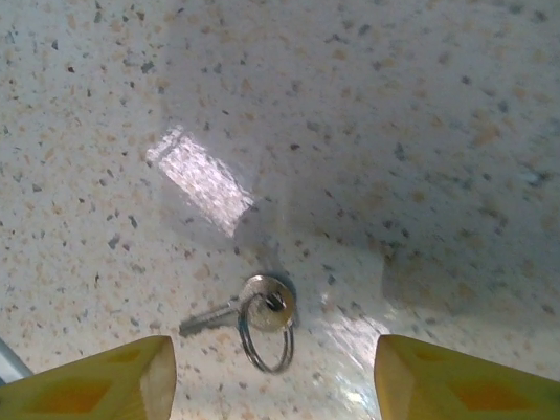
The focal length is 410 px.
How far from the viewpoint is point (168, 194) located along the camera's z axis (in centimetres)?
11.7

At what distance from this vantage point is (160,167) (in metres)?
0.12

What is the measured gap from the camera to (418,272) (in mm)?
104

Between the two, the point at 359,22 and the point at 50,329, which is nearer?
the point at 359,22

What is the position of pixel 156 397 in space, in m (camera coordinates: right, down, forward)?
(-0.025, 0.037, 0.081)

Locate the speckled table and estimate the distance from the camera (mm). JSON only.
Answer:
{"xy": [403, 106], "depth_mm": 96}

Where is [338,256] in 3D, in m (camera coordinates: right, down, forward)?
(0.015, 0.012, 0.108)

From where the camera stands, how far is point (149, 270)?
12.5 cm

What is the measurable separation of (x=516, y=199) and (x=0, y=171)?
0.495 ft

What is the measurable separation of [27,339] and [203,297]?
75 millimetres

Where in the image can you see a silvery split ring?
(267,338)

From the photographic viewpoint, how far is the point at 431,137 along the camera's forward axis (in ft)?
0.32

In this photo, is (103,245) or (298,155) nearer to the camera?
(298,155)

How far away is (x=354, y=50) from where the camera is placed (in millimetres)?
96

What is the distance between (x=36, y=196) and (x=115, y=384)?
8.6 cm

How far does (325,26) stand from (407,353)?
0.07m

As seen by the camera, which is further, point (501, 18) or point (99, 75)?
point (99, 75)

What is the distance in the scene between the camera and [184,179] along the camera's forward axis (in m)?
0.12

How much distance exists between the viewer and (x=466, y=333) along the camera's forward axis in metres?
0.10
